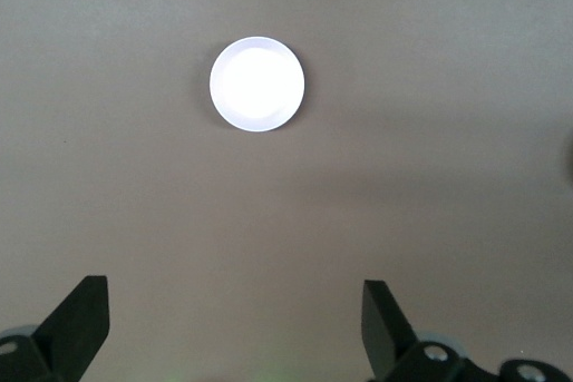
[INFO] gap fingertips the white bowl located at x=256, y=85: 44.4 cm
